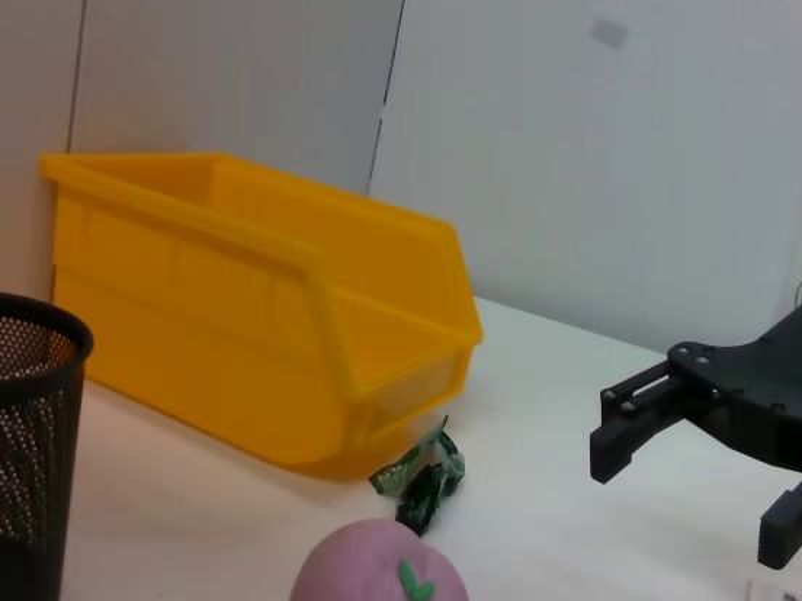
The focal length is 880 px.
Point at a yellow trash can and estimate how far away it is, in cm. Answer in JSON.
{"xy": [282, 311], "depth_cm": 42.0}
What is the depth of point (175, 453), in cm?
44.0
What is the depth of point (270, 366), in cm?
43.0
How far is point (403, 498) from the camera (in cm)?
41.6
